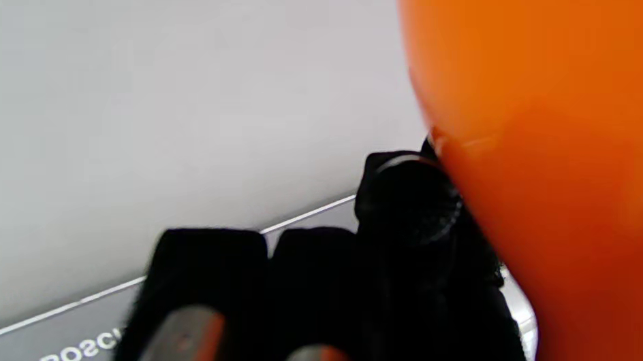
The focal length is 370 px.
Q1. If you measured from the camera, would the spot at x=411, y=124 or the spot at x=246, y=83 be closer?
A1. the spot at x=246, y=83

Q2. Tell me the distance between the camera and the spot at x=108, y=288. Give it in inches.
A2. 10.3 inches

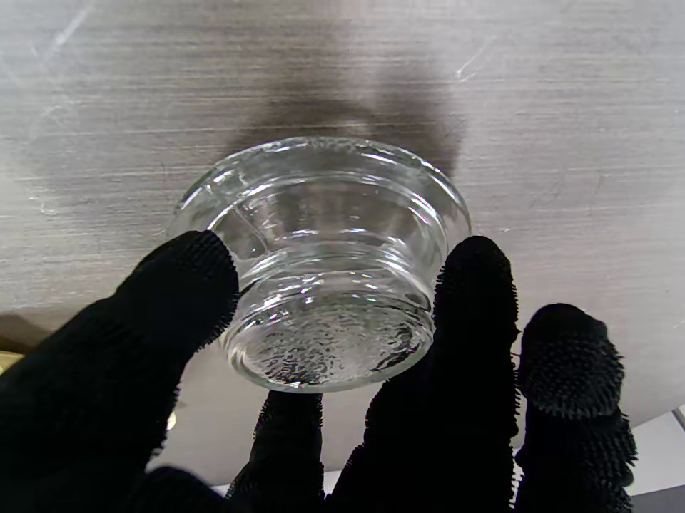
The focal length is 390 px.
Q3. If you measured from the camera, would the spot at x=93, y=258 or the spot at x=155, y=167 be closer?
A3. the spot at x=155, y=167

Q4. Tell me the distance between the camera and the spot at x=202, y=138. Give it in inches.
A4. 4.4 inches

